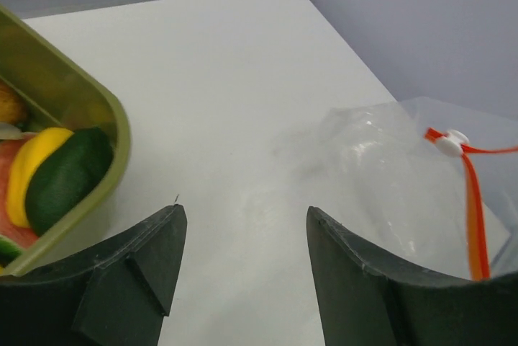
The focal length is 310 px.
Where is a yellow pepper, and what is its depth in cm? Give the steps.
Position in the image: (47, 140)
Edges: (9, 218), (52, 127)
Size in pixels = √((52 - 9)² + (218 - 127)²) = 101 px
Actual size ≈ 8.8 cm
Depth = focal length × actual size / size in pixels = 310 × 8.8 / 101 = 27.0 cm
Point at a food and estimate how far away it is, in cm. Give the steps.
Position in the image: (71, 172)
Edges: (27, 213), (108, 138)
Size in pixels = √((108 - 27)² + (213 - 138)²) = 110 px
Actual size ≈ 8.3 cm
Depth = focal length × actual size / size in pixels = 310 × 8.3 / 110 = 23.4 cm
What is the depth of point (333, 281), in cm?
9.6
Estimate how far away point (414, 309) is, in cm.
4.8
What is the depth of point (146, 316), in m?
0.099
